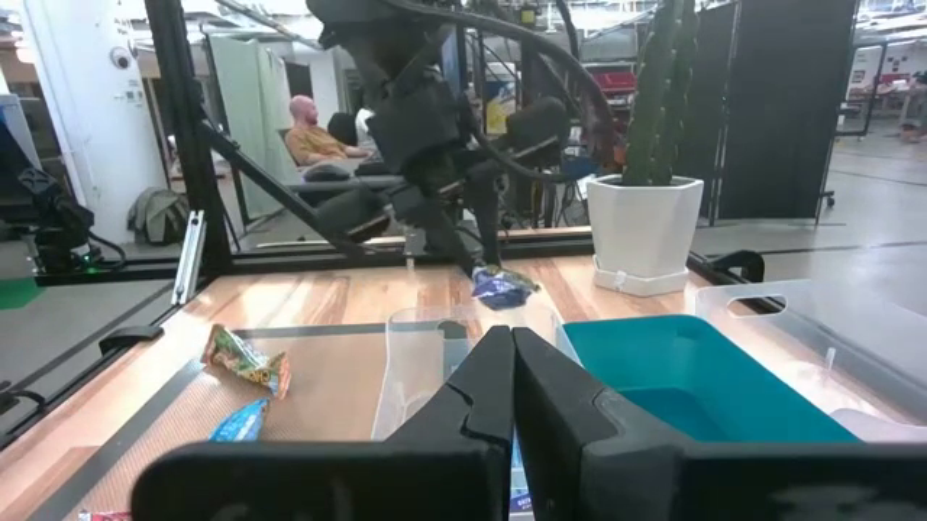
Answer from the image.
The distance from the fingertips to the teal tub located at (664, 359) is 35 cm.
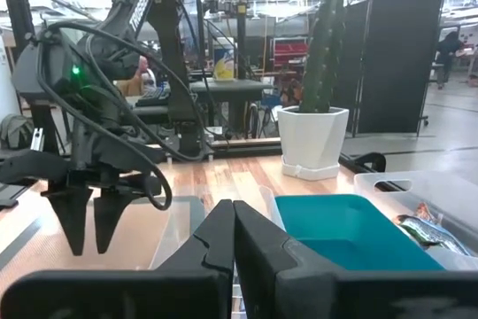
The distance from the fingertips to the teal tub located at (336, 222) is 35 cm.
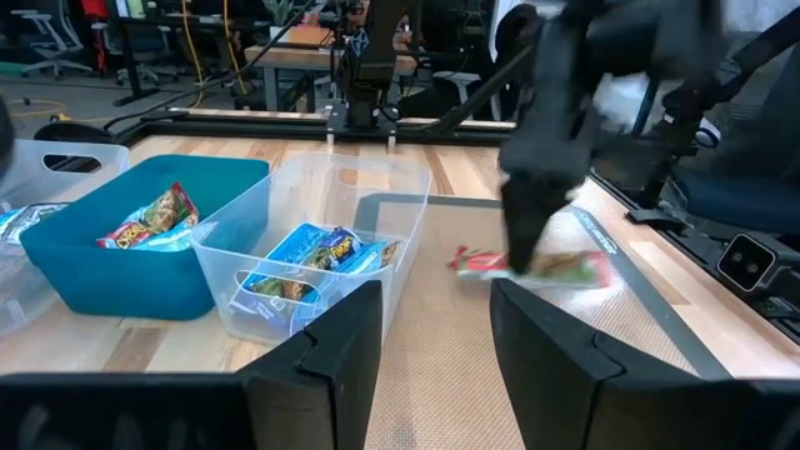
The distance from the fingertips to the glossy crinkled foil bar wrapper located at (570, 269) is 29 cm.
